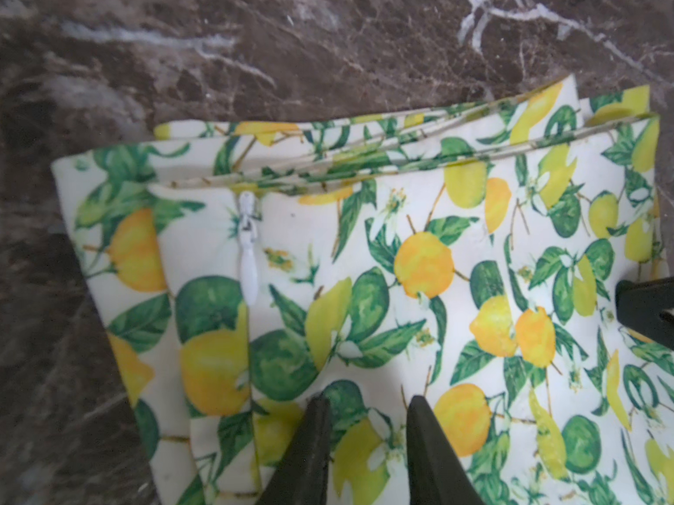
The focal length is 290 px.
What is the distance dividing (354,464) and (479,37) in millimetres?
179

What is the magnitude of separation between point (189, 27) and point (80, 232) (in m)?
0.07

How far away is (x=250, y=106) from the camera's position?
0.353 feet

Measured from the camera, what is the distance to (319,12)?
11.7cm

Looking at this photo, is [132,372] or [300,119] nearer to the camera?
[132,372]

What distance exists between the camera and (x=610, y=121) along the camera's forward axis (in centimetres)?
12.7

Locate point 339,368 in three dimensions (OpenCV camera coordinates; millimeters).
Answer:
(1, 35, 96)

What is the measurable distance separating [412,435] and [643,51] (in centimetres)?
26.2

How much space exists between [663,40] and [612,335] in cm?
20.0

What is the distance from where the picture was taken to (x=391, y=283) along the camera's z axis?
10.0cm

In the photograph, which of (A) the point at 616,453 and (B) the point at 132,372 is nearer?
(B) the point at 132,372

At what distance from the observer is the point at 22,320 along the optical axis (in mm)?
89

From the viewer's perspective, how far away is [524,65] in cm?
14.2

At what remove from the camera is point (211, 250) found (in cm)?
8.4

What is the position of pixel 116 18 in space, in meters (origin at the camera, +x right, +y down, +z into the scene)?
(-0.069, -0.069, 0.100)

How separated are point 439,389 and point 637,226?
13.1 cm

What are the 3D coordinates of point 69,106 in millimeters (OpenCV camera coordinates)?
(-78, -40, 95)

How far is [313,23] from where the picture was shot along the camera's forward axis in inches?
4.56

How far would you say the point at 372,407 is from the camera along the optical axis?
98mm

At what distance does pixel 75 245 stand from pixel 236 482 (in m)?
0.08
